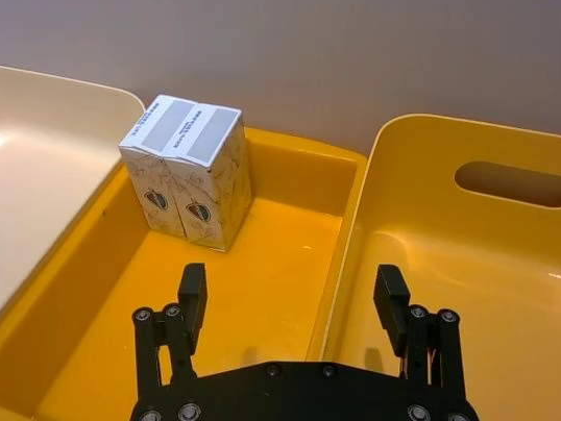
(1) Note to self: check how much farther the spot at pixel (235, 83) is from the camera than the spot at pixel (197, 275). Roughly is fine.
Solution: It's 152 mm farther away.
(2) In this photo, does the spot at pixel (87, 368) lie less than 100 mm from the point the shot was taken from? True or false?
Solution: false
(3) How far does the camera sit from the spot at pixel (297, 207)? Roughly is fine.
Solution: The camera is 365 mm from the spot at pixel (297, 207).
(4) what is distance of the spot at pixel (322, 215) to the camera
Roughly is fine.
Solution: About 360 mm.
(5) The spot at pixel (322, 215) is how far from the spot at pixel (197, 275)? Roughly is fine.
Solution: It comes to 214 mm.
(6) From this vantage point, how far off is the spot at pixel (478, 343)? Roughly is fine.
Solution: About 292 mm from the camera.
